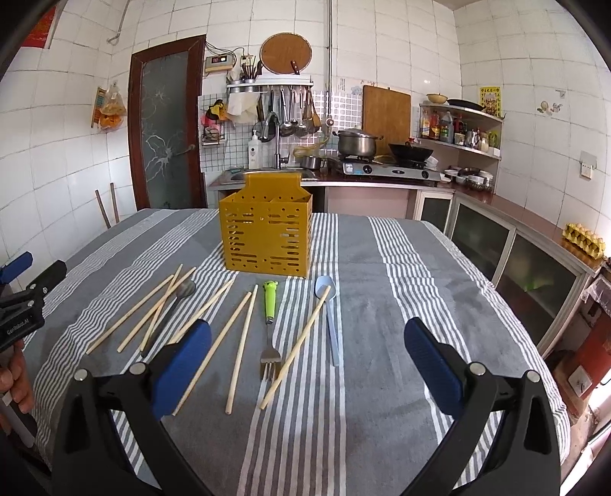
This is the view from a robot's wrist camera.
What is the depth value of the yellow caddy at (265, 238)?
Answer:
37.8cm
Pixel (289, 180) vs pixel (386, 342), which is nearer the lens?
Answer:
pixel (386, 342)
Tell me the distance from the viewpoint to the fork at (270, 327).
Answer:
29.3cm
